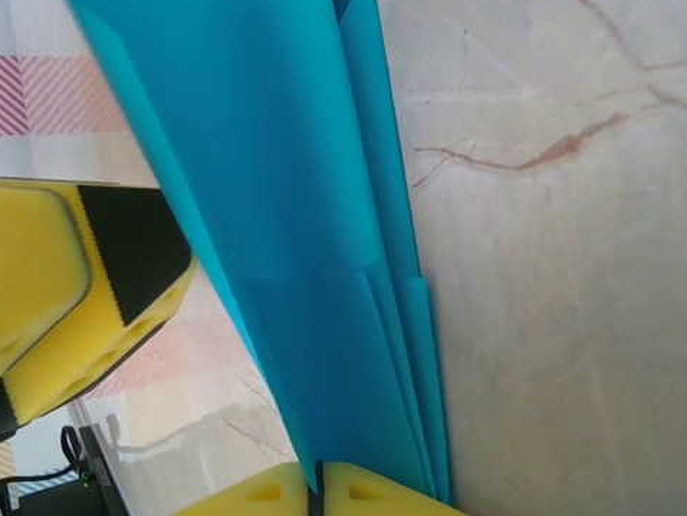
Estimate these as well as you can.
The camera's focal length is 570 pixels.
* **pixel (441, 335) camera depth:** 81 mm
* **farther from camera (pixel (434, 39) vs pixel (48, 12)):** pixel (48, 12)
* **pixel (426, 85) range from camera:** 77 mm
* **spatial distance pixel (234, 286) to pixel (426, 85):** 39 mm
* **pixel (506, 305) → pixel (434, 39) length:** 35 mm
